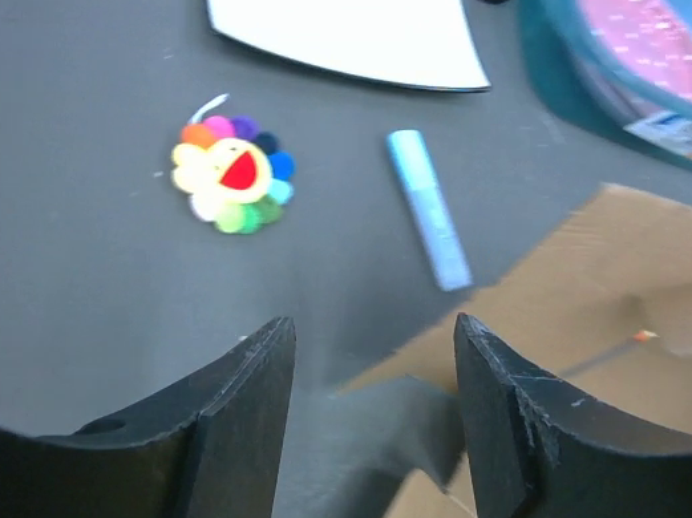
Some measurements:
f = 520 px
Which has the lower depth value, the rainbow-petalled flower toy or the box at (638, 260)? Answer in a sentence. Of the rainbow-petalled flower toy and the box at (638, 260), the one in front from the camera's view is the box.
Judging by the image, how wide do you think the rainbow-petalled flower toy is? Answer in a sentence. The real width of the rainbow-petalled flower toy is roughly 0.070 metres.
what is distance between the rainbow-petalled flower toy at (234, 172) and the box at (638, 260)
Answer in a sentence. Measured point to point, the rainbow-petalled flower toy at (234, 172) and the box at (638, 260) are 0.212 metres apart.
